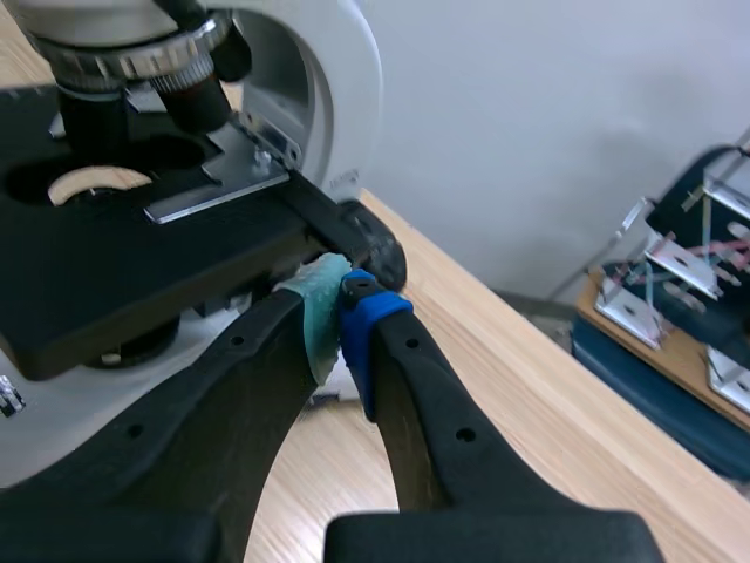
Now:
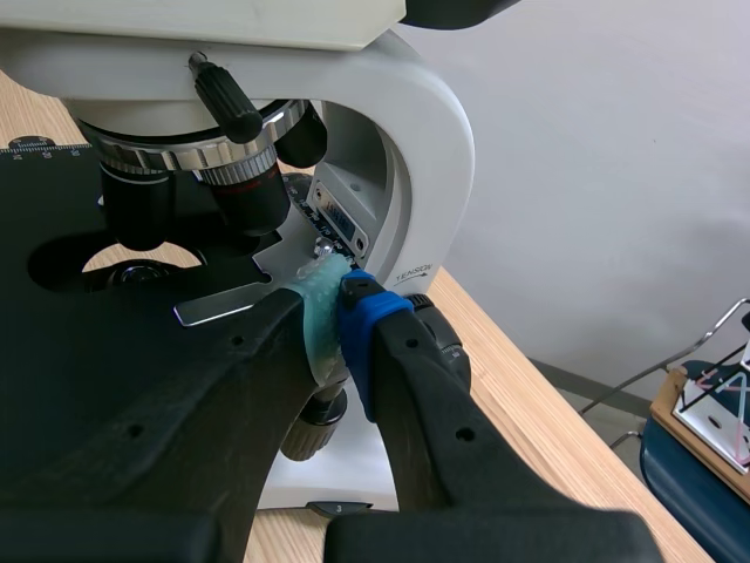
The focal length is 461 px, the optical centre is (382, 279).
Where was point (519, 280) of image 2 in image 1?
[449, 211]
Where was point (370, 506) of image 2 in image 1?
[338, 396]
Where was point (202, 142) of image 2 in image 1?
[147, 47]
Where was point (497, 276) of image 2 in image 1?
[427, 210]
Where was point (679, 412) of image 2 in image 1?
[600, 306]
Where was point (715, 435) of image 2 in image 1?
[630, 321]
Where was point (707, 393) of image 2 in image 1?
[621, 286]
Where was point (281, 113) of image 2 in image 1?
[213, 23]
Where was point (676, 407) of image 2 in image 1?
[597, 302]
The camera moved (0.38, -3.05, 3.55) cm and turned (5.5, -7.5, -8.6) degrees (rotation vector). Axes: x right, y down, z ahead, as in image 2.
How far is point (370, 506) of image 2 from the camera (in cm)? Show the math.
Match in image 1: (338, 396)
Lens distortion: small
Without the rotation = (338, 396) rotated by (-5.5, 7.5, 8.6) degrees = (377, 440)
Parallax in y = 440 - 506 = -66 px
Pixels from centre = 440 - 279 = 161 px
Depth = (focal length × move down - pixels from centre × move ahead) / parallax = (461 × (-3.05) - 161 × 3.55) / (-66) = (-1406.05 - 571.55) / (-66) = -1977.6 / (-66) = 30.0 cm
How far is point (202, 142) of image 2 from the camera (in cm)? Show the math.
Match in image 1: (147, 47)
Lens distortion: small
Without the rotation = (147, 47) rotated by (-5.5, 7.5, 8.6) degrees = (257, 85)
Parallax in y = 85 - 142 = -57 px
Pixels from centre = 85 - 279 = -194 px
Depth = (focal length × move down - pixels from centre × move ahead) / parallax = (461 × (-3.05) - (-194) × 3.55) / (-57) = (-1406.05 - (-688.7)) / (-57) = -717.35 / (-57) = 12.6 cm
